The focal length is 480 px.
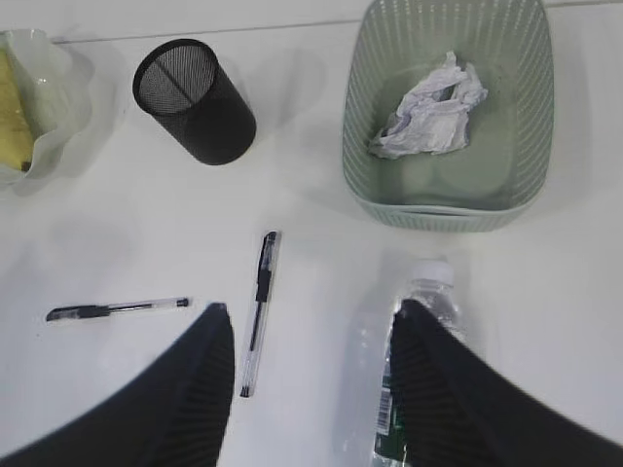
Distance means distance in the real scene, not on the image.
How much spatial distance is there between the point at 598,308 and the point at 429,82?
0.751ft

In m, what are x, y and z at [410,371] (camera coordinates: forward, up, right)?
(0.100, -0.033, 0.020)

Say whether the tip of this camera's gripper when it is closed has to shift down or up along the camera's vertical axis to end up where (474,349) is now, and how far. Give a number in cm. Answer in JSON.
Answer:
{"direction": "down", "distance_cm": 8.4}

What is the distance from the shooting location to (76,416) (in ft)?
1.481

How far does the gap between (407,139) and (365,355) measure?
19.1 cm

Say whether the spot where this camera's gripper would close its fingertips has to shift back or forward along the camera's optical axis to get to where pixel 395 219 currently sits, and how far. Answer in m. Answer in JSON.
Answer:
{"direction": "forward", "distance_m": 0.261}

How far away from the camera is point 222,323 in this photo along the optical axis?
0.104 m

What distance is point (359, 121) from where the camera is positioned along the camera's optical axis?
0.433m

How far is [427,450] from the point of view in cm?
9.1

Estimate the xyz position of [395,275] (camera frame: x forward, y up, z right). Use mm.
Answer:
(424, -54, 73)

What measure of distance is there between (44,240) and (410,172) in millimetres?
402

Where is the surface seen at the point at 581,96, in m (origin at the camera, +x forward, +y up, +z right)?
(0.439, 0.108, 0.245)

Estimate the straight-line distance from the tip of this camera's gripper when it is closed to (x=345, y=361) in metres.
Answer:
0.307

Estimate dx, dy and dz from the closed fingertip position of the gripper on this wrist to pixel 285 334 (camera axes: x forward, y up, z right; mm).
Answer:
(309, -82, -23)

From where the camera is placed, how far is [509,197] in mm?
417

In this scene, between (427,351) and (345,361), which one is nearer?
(427,351)

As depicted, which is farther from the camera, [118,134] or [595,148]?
[118,134]

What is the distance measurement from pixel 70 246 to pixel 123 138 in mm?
134

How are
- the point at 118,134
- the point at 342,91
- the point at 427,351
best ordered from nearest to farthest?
the point at 427,351 < the point at 342,91 < the point at 118,134

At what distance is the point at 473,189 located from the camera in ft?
1.417

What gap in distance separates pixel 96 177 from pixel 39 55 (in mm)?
184

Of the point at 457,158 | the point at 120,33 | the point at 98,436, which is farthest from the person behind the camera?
the point at 120,33

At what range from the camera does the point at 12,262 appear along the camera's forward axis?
530 mm

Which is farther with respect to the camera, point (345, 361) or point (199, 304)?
point (199, 304)

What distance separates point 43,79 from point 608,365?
2.224 ft

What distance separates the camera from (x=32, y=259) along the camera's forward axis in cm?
52.5

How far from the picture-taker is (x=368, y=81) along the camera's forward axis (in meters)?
0.448
